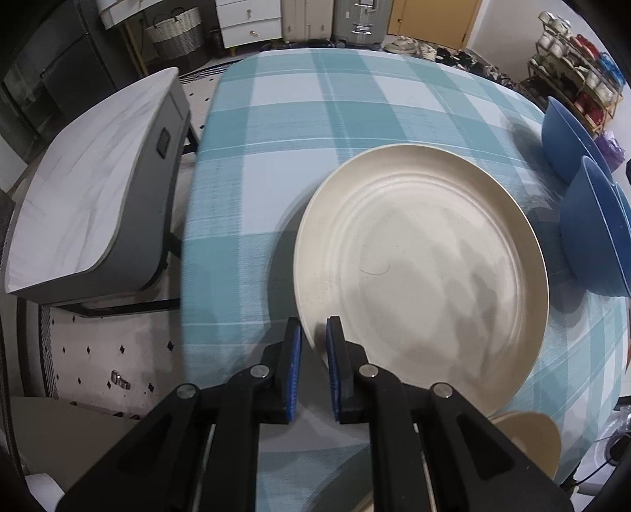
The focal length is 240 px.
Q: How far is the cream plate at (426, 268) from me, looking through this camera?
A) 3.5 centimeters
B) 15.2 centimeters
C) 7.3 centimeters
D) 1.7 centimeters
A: B
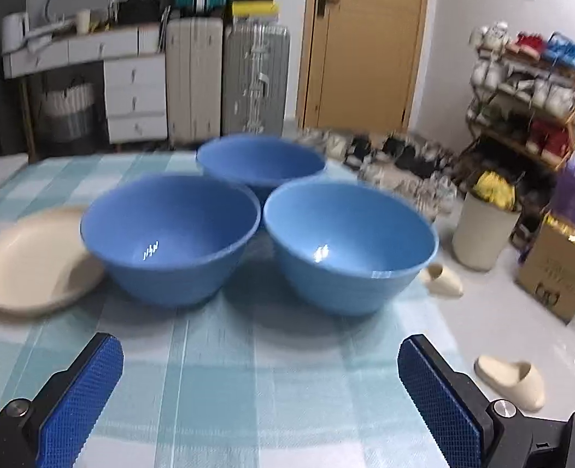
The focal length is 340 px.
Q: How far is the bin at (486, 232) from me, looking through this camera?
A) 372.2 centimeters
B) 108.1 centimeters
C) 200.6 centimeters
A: B
